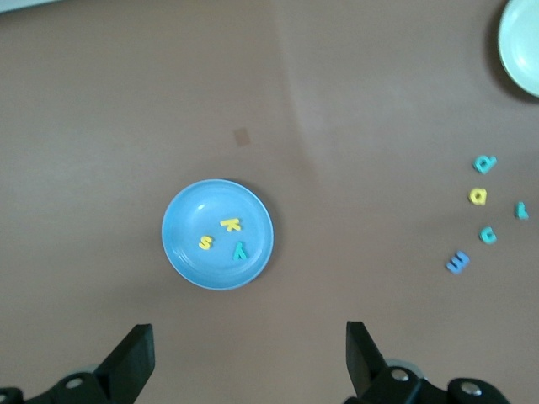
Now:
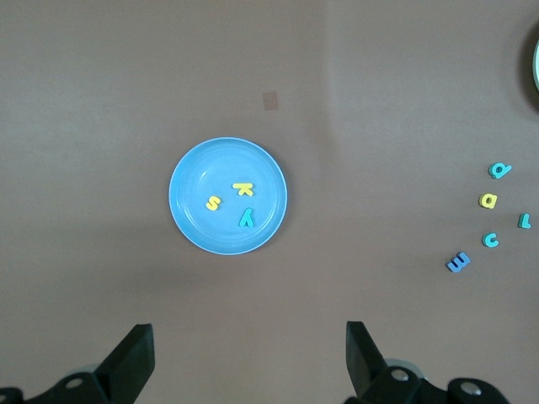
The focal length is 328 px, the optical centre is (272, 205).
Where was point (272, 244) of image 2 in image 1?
[268, 272]
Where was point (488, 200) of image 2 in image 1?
[478, 196]
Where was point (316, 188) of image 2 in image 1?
[300, 213]
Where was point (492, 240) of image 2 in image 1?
[489, 235]
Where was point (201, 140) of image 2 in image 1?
[184, 186]
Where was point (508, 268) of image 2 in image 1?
[511, 261]
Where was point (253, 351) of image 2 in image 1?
[269, 374]
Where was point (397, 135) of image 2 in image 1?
[371, 147]
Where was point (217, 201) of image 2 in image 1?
[209, 240]
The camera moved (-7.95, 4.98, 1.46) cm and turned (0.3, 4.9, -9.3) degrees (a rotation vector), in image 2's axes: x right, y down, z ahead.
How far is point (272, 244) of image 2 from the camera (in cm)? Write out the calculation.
Match in image 1: (268, 272)
Lens distortion: small
With the camera's turn undone = (268, 272) rotated by (-0.3, -4.9, 9.3) degrees = (229, 270)
Shift in x = 229 − 272 = -43 px
Pixels from centre = 229 − 272 = -43 px
Depth = (focal length × move right − pixels from centre × move ahead) / shift = (328 × (-7.95) − (-43) × 1.46) / (-43) = (-2607.6 − (-62.78)) / (-43) = -2544.82 / (-43) = 59.2 cm
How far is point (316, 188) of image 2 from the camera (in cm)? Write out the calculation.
Match in image 1: (300, 213)
Lens distortion: small
With the camera's turn undone = (300, 213) rotated by (-0.3, -4.9, 9.3) degrees = (270, 217)
Shift in x = 270 − 316 = -46 px
Pixels from centre = 270 − 272 = -2 px
Depth = (focal length × move right − pixels from centre × move ahead) / shift = (328 × (-7.95) − (-2) × 1.46) / (-46) = (-2607.6 − (-2.92)) / (-46) = -2604.68 / (-46) = 56.6 cm
